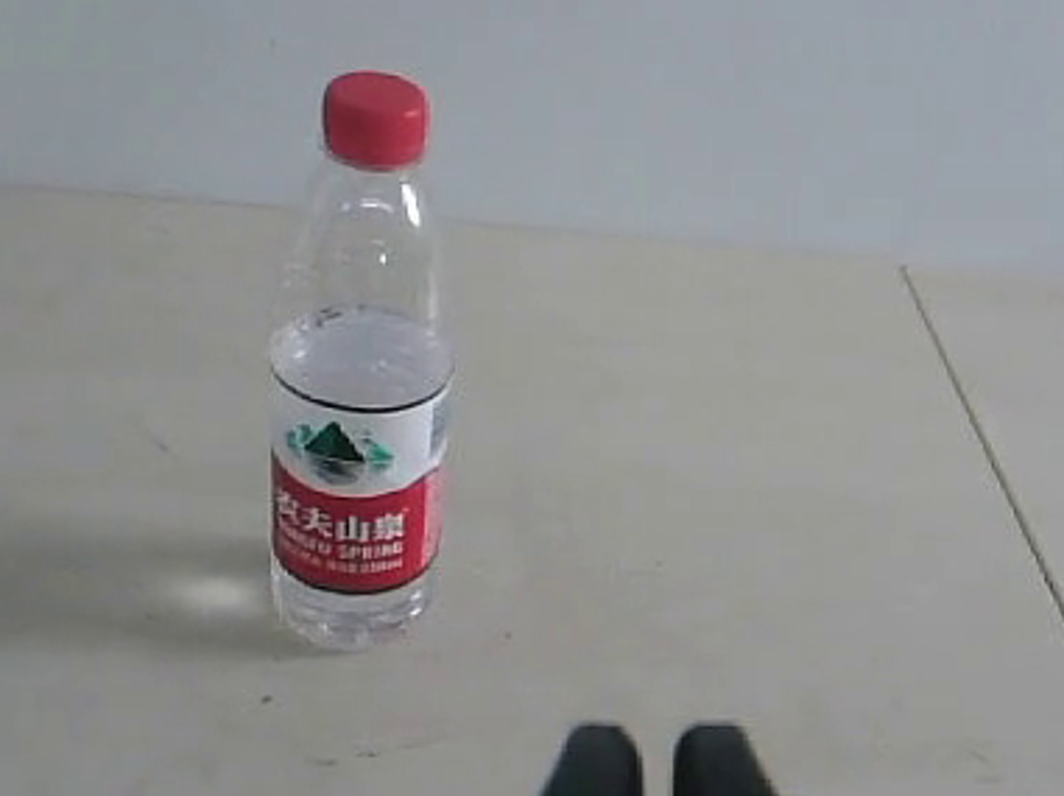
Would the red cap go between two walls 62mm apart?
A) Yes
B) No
A)
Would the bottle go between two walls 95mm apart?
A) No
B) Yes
B)
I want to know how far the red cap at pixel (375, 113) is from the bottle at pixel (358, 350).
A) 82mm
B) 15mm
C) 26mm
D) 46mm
A)
